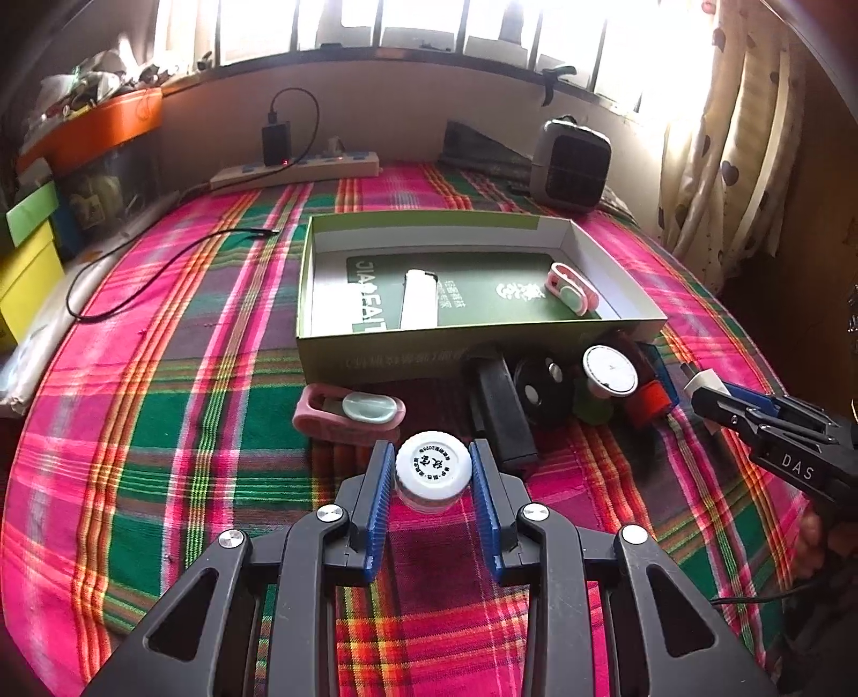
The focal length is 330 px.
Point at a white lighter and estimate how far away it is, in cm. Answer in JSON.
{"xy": [419, 298], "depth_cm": 20.5}
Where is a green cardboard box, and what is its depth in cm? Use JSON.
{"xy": [429, 356], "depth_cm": 16.0}
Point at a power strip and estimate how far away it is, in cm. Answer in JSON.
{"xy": [295, 169], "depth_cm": 38.2}
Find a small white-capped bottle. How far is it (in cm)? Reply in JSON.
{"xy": [433, 466], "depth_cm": 11.0}
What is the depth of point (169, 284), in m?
0.215
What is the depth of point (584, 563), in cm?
5.9
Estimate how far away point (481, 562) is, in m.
0.116
